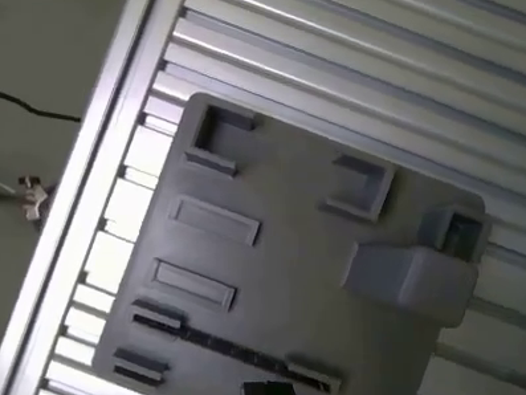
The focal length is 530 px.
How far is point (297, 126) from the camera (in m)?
0.36
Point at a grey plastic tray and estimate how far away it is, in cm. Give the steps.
Location: (297, 259)
Edge pixels: (140, 231), (435, 339)
Size in the image = sqrt((435 - 140)^2 + (339 - 231)^2) = 314 px
Real size ≈ 21.5 cm
Distance from the camera = focal length * real size / size in the image = 530 * 21.5 / 314 = 36.3 cm
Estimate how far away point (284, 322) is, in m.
0.36
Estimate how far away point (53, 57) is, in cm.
115.4
